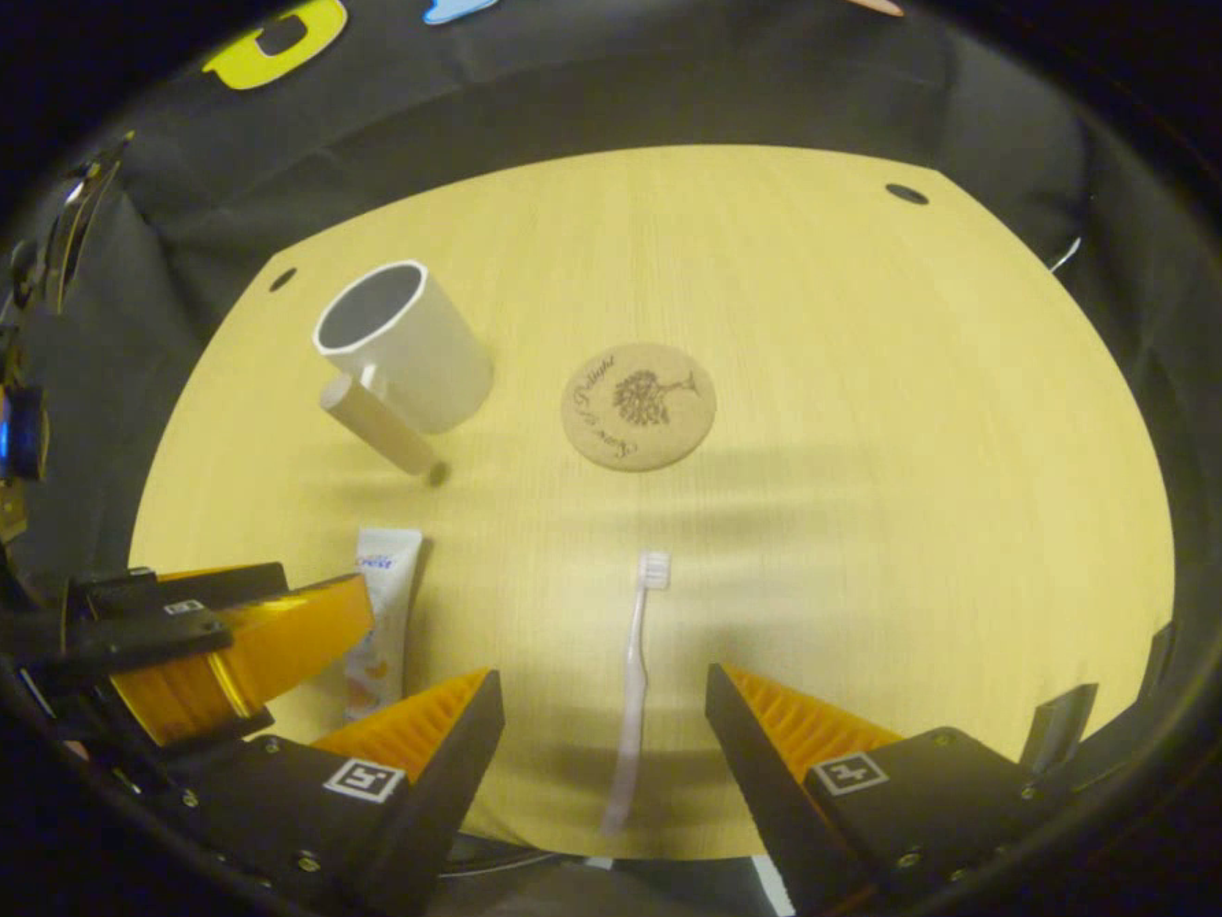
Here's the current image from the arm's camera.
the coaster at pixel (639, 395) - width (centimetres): 8.3
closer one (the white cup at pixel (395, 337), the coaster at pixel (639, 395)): white cup
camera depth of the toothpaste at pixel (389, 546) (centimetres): 20.2
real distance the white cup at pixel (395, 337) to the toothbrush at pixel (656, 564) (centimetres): 16.8
